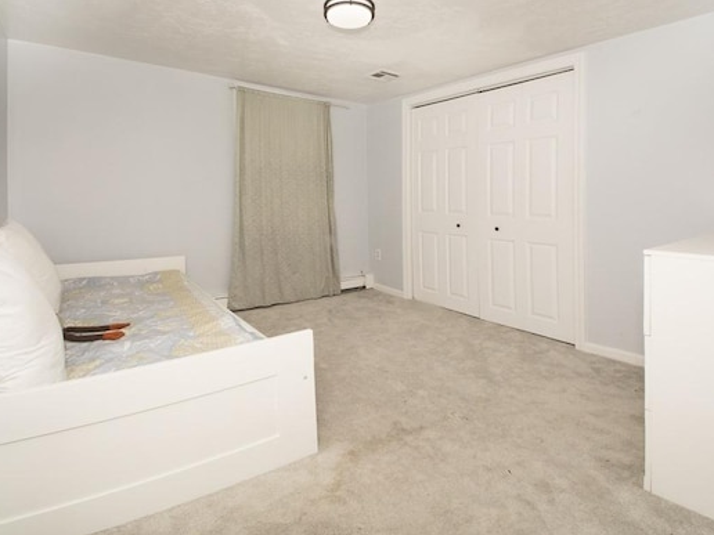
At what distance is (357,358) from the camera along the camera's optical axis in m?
2.74

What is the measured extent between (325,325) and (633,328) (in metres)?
2.28

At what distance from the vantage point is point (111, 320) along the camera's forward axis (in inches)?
80.1

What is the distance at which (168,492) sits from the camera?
4.52 feet

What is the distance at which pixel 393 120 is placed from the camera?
434 cm

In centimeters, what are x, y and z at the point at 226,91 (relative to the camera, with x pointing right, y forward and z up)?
(-126, 371, 169)

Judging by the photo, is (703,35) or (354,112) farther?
(354,112)

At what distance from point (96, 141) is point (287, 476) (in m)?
3.08

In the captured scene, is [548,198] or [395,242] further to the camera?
[395,242]

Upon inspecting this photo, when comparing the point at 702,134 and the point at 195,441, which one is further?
the point at 702,134

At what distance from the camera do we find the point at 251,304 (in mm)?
3960

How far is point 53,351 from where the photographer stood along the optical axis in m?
1.31

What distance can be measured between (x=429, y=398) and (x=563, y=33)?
250cm

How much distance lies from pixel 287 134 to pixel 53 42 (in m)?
1.95

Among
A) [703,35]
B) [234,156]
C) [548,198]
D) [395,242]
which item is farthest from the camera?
[395,242]

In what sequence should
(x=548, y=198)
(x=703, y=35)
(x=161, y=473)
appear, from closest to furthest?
(x=161, y=473), (x=703, y=35), (x=548, y=198)

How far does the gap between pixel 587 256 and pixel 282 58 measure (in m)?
2.78

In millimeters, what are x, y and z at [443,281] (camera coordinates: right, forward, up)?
(882, 4020, -135)

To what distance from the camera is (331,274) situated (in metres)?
4.45

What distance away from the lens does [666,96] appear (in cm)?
241

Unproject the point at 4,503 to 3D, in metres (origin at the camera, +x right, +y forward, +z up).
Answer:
(-1.02, 1.17, -0.68)

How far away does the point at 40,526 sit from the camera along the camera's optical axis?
1.21m

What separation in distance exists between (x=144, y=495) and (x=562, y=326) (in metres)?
2.87
